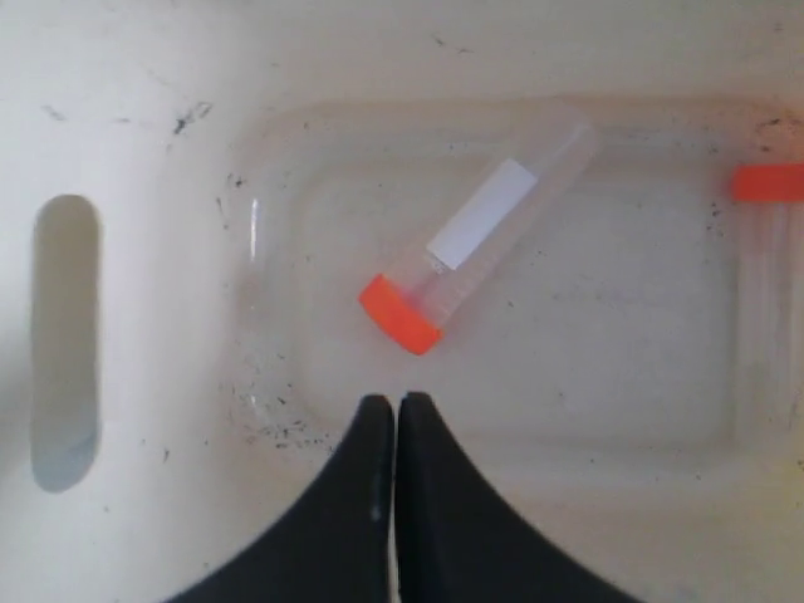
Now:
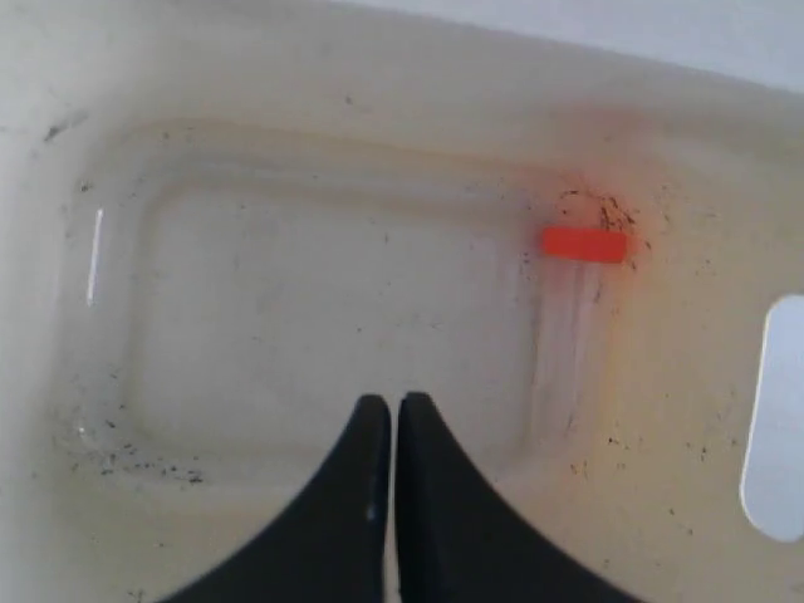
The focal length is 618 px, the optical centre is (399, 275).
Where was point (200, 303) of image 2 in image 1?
[349, 284]
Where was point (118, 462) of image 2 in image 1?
[291, 437]
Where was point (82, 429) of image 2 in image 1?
[256, 404]
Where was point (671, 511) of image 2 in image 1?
out of view
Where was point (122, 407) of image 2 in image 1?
[289, 386]
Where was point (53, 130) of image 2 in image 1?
[181, 122]
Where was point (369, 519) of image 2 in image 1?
on the gripper
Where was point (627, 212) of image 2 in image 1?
out of view
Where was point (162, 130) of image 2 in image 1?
[301, 119]
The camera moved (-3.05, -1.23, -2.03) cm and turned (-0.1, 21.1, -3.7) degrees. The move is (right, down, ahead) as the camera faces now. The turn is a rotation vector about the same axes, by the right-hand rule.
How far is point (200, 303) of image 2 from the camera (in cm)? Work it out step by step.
Same point in image 1: (349, 284)
Lens distortion: small
With the camera's turn undone = (349, 284) rotated by (0.1, -21.1, 3.7) degrees = (101, 272)
Shift in x = 101 - 200 = -99 px
Pixels from centre = 101 - 399 = -298 px
Depth = (focal length · move right - pixels from centre · move ahead) / shift = (618 · (-3.05) - (-298) · (-2.03)) / (-99) = (-1884.9 - 604.94) / (-99) = -2489.84 / (-99) = 25.1 cm
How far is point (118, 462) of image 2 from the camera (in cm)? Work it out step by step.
Same point in image 1: (291, 437)
Lens distortion: small
With the camera's turn undone = (291, 437) rotated by (0.1, -21.1, 3.7) degrees = (15, 444)
Shift in x = 15 - 118 = -103 px
Pixels from centre = 15 - 399 = -384 px
Depth = (focal length · move right - pixels from centre · move ahead) / shift = (618 · (-3.05) - (-384) · (-2.03)) / (-103) = (-1884.9 - 779.52) / (-103) = -2664.42 / (-103) = 25.9 cm
